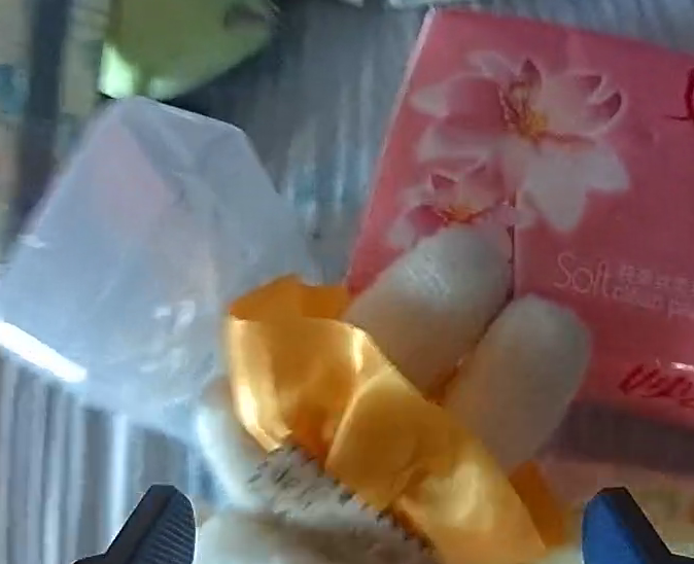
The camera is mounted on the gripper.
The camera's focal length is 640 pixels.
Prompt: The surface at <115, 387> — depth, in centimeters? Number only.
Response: 12.0

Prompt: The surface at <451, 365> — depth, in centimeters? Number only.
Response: 11.4

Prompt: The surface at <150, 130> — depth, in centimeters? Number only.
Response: 12.8

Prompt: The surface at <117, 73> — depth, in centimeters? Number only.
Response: 19.5

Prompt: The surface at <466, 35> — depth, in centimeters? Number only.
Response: 14.9

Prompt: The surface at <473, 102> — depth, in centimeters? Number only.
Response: 14.2

